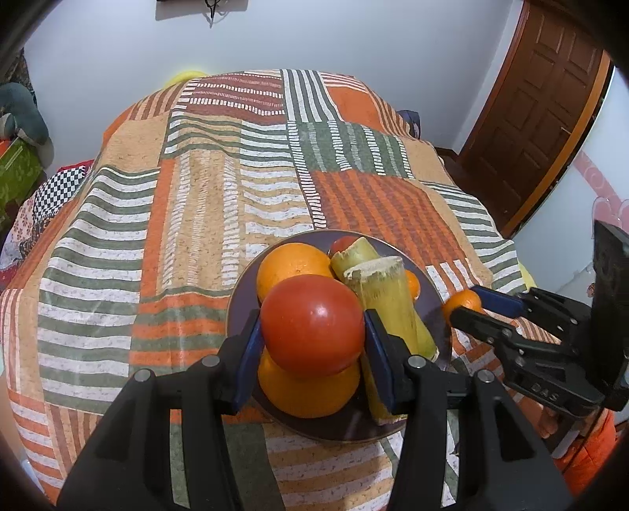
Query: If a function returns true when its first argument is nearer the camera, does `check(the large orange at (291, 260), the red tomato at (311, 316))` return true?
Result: no
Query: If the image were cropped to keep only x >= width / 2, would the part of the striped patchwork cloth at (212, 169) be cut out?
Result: yes
